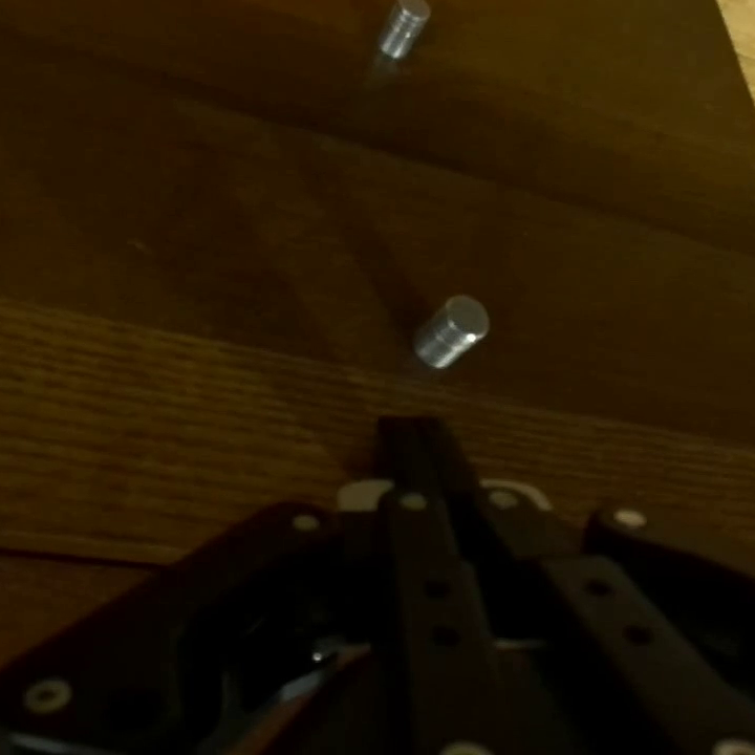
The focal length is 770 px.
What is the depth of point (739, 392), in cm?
24.6
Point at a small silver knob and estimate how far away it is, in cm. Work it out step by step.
Location: (450, 333)
Edges: (423, 361), (480, 304)
Apparent size = √((480 - 423)² + (361 - 304)²) = 81 px
True size ≈ 2.2 cm
Distance from the camera = focal length × true size / apparent size = 770 × 2.2 / 81 = 20.9 cm
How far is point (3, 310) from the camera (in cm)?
18.7
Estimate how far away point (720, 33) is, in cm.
35.9
